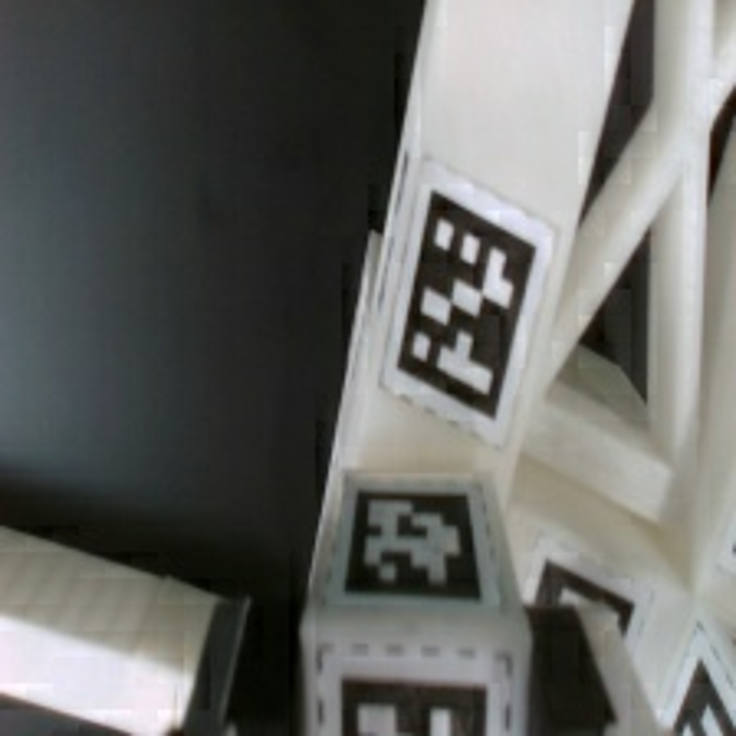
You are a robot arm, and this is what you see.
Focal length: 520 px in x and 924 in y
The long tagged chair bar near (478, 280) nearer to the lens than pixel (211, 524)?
Yes.
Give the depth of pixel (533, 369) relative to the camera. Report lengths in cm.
Approx. 9.9 cm.
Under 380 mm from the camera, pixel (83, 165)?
Yes.
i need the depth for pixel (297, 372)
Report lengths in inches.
Approx. 8.0 in.
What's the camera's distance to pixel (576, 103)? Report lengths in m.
Approx. 0.092 m.
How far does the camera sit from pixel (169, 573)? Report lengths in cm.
Approx. 21.9 cm.
